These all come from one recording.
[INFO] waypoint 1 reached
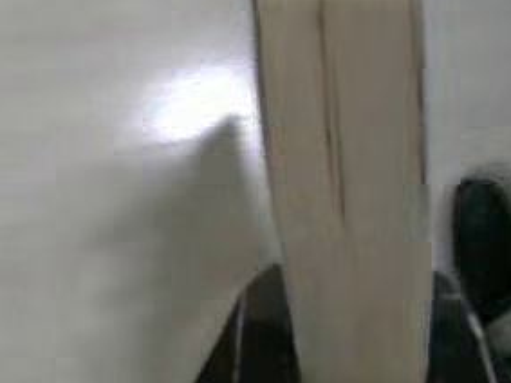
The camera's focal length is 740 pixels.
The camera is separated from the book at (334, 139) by 7cm.
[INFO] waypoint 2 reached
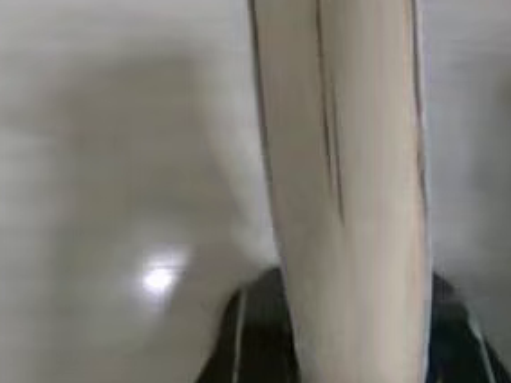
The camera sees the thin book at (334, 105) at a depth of 7cm.
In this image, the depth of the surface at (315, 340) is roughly 7cm.
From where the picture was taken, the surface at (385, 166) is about 7cm away.
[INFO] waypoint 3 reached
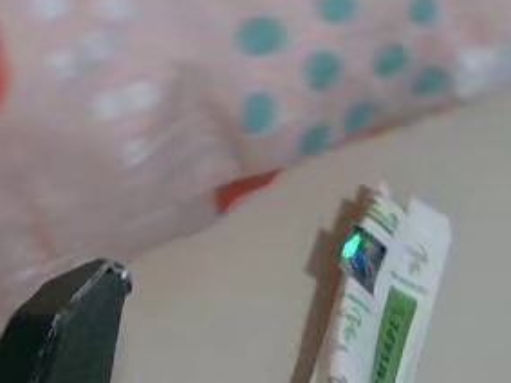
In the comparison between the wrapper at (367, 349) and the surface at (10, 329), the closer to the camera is the surface at (10, 329).
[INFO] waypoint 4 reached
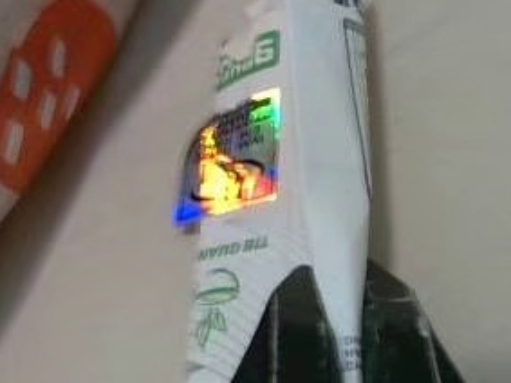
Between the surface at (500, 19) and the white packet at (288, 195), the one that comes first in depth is the white packet at (288, 195).
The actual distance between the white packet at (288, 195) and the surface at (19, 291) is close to 9cm.
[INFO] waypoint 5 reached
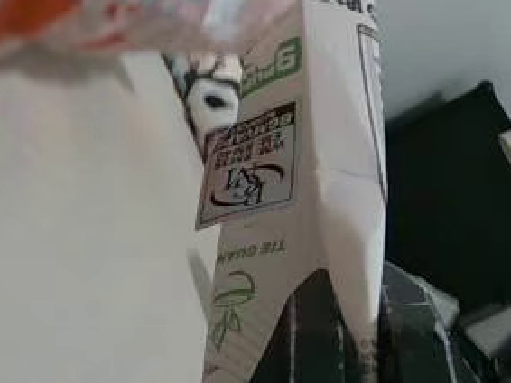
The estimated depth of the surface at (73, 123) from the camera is 34cm.
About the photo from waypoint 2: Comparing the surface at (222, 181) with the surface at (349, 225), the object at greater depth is the surface at (222, 181).
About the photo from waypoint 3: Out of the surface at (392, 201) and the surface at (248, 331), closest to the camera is the surface at (248, 331).
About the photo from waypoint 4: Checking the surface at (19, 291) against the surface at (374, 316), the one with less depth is the surface at (374, 316).
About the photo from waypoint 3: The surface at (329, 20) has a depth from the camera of 28cm.
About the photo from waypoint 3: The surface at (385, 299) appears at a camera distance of 35cm.
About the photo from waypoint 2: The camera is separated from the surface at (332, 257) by 7cm.
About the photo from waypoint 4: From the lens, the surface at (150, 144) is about 17cm away.
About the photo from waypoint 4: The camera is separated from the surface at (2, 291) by 18cm.
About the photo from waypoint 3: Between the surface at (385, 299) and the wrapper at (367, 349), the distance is 3cm.
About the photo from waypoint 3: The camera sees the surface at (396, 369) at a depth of 34cm.
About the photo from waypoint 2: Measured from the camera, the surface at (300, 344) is 7cm away.
